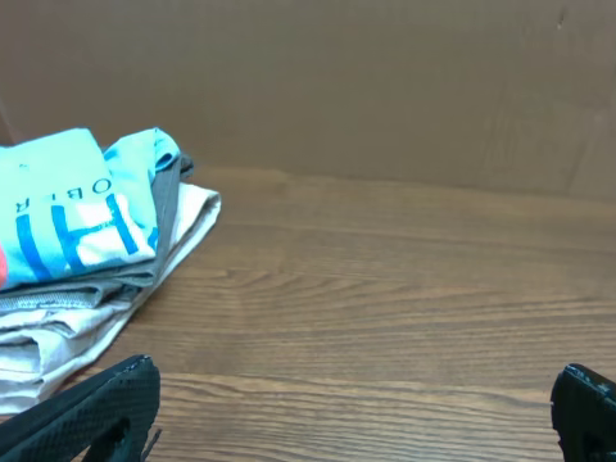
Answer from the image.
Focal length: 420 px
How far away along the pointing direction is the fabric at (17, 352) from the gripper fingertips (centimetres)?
12.5
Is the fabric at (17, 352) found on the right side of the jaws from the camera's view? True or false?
False
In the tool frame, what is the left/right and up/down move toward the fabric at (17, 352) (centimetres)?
21.2 left, 10.7 down
